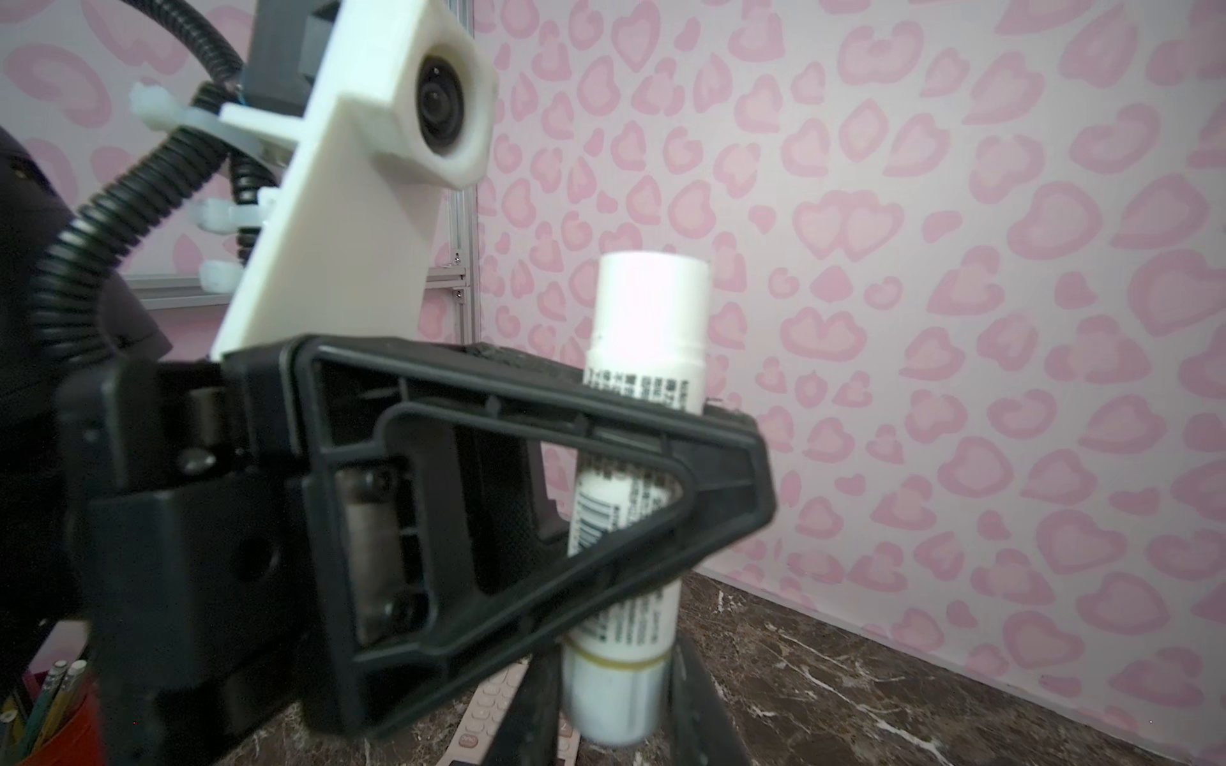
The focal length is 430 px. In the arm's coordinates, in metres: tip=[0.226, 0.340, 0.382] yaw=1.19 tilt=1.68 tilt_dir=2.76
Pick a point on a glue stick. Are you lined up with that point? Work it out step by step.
Glue stick: at (646, 317)
Where the gripper would land if lowered vertically: (604, 629)
Error right in the image ≈ 0.006 m
Error up in the image ≈ 0.009 m
Image right, in the arm's axes = (cos(yaw), sin(yaw)) = (cos(1.19), sin(1.19)) = (0.372, 0.928)
Image up, in the arm's axes = (-sin(yaw), cos(yaw)) = (-0.928, 0.372)
Move = error right · image right + error up · image up = 0.006 · (0.372, 0.928) + 0.009 · (-0.928, 0.372) = (-0.006, 0.009) m
Goal = tip + move = (0.226, 0.340) + (-0.006, 0.009) = (0.220, 0.349) m
Length of the move = √((-0.006)² + 0.009²) = 0.011 m
Lined up (within 0.02 m)? 0.011 < 0.02, so yes
